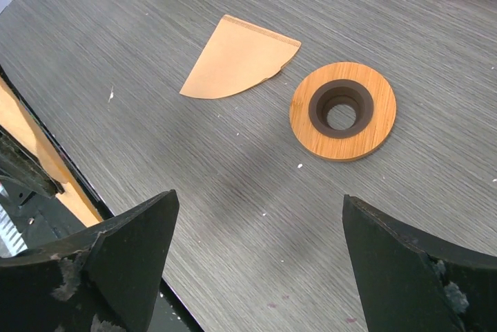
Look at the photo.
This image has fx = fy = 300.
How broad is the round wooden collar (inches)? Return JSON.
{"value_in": 3.9}
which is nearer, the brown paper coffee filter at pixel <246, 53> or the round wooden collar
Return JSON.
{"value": "round wooden collar"}
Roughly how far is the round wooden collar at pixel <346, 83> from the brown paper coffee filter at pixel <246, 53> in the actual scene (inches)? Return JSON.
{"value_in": 5.2}
